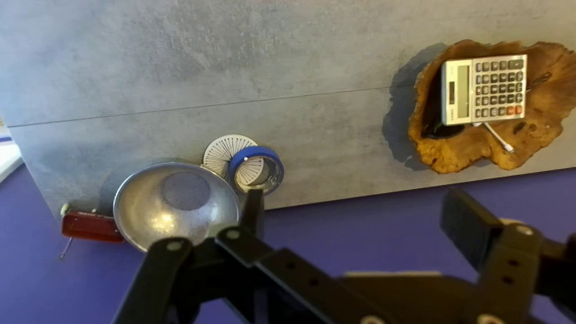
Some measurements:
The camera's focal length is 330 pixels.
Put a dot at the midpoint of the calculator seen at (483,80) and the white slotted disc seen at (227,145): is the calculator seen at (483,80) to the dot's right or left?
Right
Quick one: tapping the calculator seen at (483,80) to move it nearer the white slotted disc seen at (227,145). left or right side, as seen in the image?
Right
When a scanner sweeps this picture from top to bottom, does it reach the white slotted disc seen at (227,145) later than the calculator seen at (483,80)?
Yes
